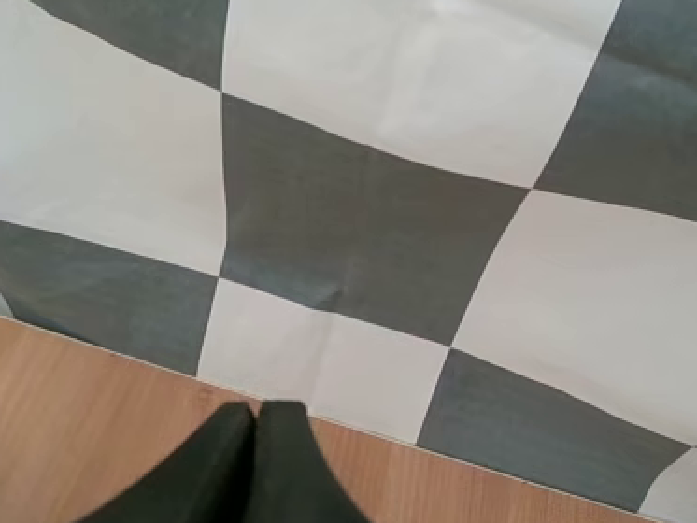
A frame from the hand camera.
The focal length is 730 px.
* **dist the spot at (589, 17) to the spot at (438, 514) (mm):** 324
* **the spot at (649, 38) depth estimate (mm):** 273
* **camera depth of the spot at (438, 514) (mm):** 470
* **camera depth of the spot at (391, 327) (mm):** 464
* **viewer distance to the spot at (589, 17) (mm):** 275
